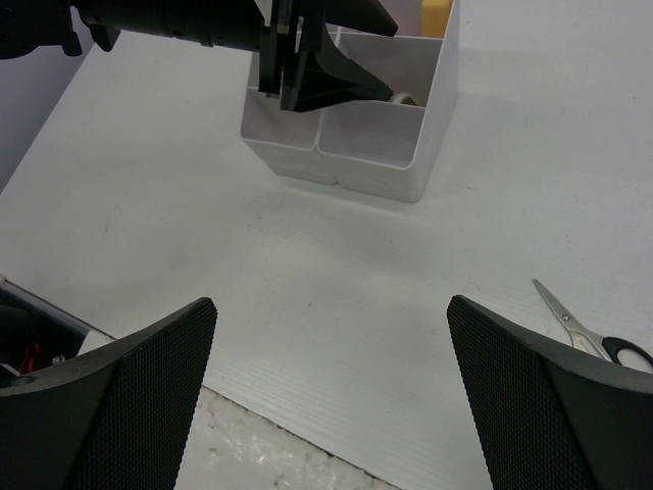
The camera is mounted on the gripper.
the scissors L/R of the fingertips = right
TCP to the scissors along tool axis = 5.6 centimeters
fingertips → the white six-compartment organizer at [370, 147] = 30.1 centimeters
